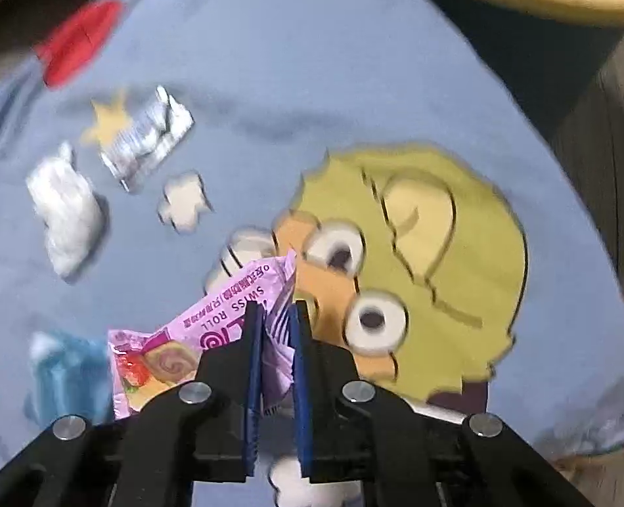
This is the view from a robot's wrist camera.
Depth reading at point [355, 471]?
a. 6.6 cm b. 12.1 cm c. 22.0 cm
a
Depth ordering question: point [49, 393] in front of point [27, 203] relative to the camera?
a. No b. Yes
b
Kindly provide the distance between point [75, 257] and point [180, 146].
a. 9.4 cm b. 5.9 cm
a
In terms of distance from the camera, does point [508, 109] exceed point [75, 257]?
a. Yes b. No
b
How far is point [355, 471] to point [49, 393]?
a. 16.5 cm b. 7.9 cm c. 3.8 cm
a
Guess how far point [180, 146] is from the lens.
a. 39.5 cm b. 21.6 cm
b
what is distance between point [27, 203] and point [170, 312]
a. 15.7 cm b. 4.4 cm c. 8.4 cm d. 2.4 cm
a
